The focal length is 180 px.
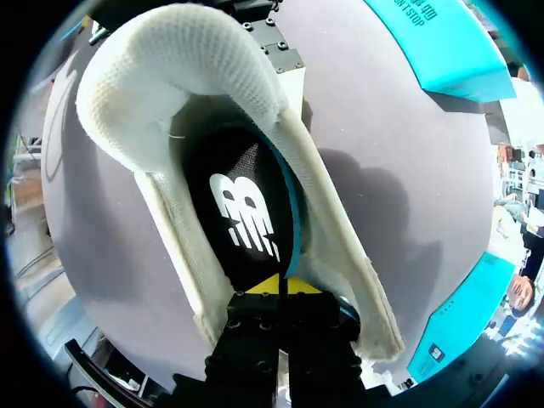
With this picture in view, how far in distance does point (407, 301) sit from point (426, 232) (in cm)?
11.2

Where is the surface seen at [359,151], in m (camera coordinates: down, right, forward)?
(-0.051, 0.067, 0.143)

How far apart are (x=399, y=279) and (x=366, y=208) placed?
11.7 cm

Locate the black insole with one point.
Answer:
(241,195)

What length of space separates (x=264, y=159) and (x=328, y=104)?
0.288 ft

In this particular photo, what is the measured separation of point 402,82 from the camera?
0.439 ft

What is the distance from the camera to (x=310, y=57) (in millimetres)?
120

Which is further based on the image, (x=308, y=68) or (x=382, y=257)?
(x=382, y=257)

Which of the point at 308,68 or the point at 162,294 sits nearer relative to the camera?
the point at 308,68

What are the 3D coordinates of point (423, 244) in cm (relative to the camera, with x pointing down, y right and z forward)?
(4.6, 18.2, 17.7)

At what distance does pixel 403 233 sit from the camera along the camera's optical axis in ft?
0.55

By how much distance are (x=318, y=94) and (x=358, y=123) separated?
44mm

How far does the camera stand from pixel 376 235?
16.2cm

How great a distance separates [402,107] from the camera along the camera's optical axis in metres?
0.14

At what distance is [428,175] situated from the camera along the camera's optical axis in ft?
0.52

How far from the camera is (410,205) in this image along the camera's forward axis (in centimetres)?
16.2

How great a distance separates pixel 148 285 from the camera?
14.0 centimetres

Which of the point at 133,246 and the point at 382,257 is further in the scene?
the point at 382,257
